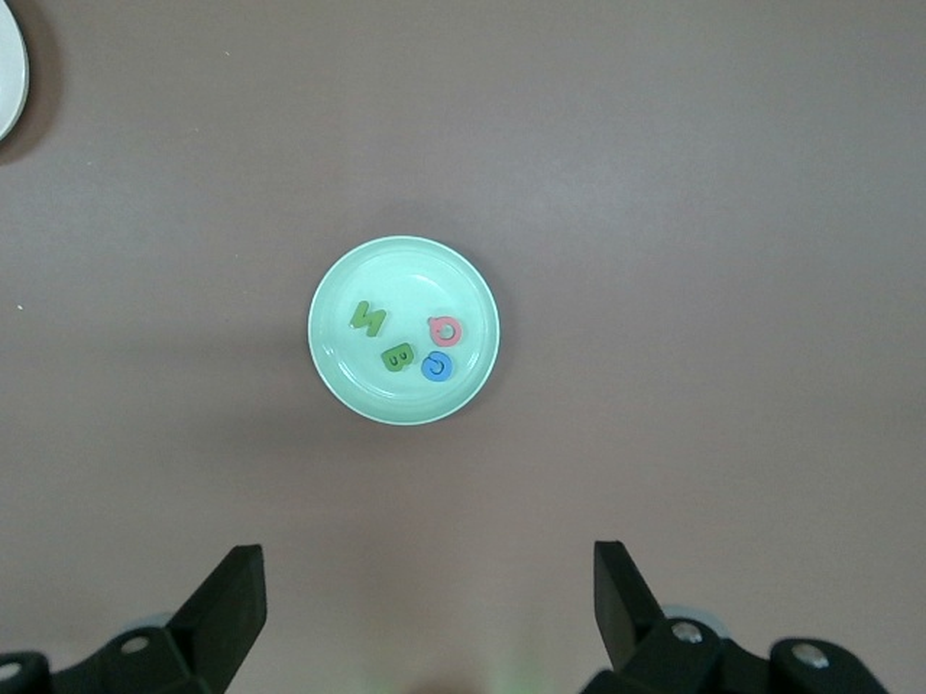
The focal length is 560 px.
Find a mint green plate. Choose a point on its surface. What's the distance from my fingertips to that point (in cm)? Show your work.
Where the fingertips would meet: at (429, 553), depth ≈ 16.4 cm
Mint green plate: at (402, 314), depth ≈ 59.9 cm
Ahead = object depth - fingertip depth = 59.9 - 16.4 = 43.5 cm
Right of the fingertips ≈ -5.7 cm
Down from the fingertips ≈ -9.7 cm
Straight-line distance = sqrt(ahead^2 + right^2 + down^2) = sqrt(43.5^2 + (-5.7)^2 + (-9.7)^2) = 44.9 cm
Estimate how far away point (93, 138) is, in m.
0.57
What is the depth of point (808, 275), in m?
0.59
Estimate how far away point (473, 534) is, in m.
0.64
